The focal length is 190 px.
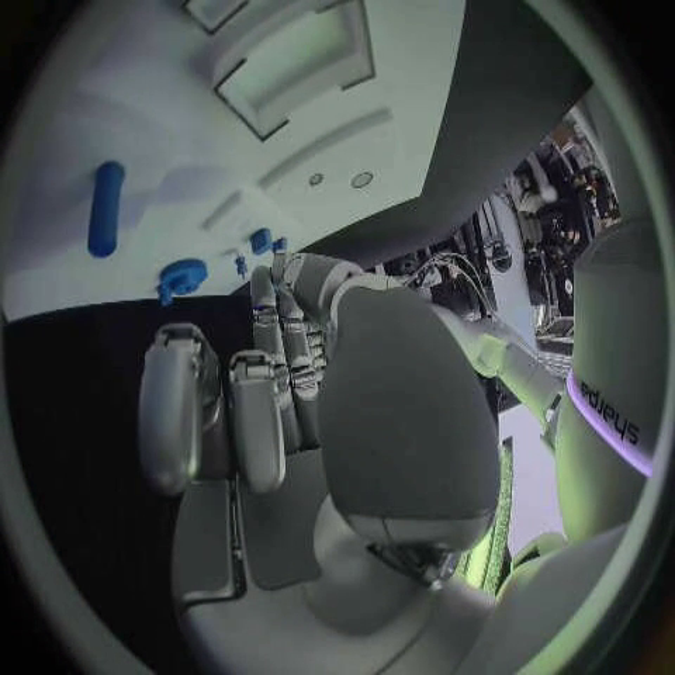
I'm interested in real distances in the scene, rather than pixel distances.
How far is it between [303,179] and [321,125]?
1.83 inches

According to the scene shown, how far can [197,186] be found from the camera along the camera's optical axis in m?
0.102

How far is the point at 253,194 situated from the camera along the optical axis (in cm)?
14.1

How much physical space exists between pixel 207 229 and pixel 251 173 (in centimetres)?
7.2

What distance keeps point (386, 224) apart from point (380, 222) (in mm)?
19

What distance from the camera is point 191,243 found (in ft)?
0.516

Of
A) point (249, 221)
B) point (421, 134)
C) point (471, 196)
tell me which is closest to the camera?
point (421, 134)

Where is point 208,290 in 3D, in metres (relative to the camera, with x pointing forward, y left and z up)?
(0.298, 0.229, 0.067)

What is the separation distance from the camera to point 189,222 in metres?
0.130

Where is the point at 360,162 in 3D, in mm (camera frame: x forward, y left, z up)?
(144, -24, 127)

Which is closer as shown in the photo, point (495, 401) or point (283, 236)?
point (283, 236)

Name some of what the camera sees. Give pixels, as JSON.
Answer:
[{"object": "board", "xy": [85, 114]}]

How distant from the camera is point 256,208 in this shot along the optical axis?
0.159 meters

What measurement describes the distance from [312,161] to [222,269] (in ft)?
0.645

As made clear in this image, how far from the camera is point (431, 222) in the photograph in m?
0.378

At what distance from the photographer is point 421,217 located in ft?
1.092

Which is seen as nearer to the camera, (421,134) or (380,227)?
(421,134)

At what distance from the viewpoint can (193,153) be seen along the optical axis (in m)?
0.078
